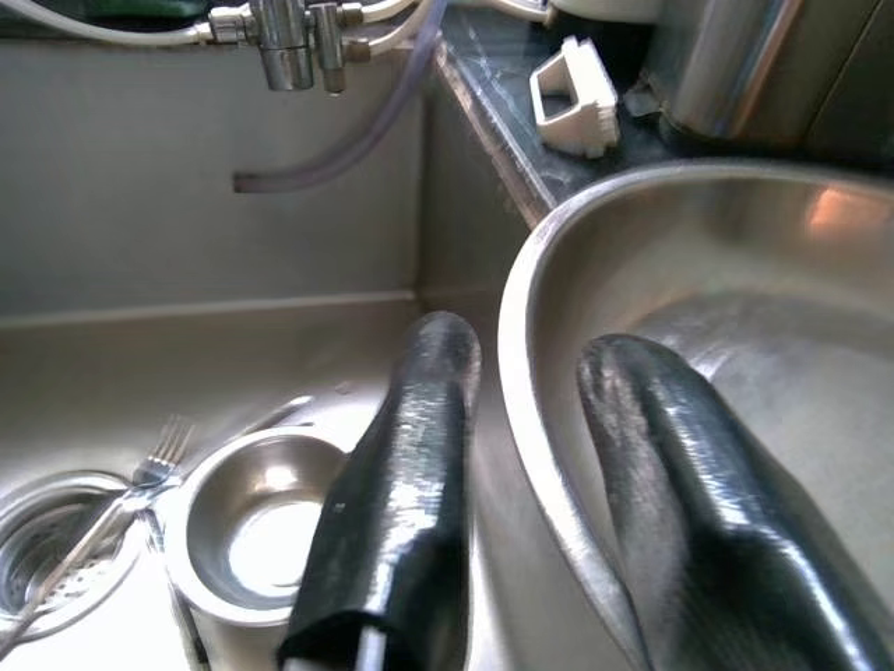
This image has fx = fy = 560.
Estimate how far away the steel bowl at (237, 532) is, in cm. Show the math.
Actual size ~ 12.1 cm
Opposite edges: (208, 614), (276, 427)
Size in the image = sqrt((276 - 208)**2 + (614 - 427)**2) = 199 px
Depth = focal length * actual size / size in the image = 560 * 12.1 / 199 = 34.1 cm
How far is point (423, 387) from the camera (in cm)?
7.5
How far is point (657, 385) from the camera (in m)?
0.076
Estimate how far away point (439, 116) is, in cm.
35.9
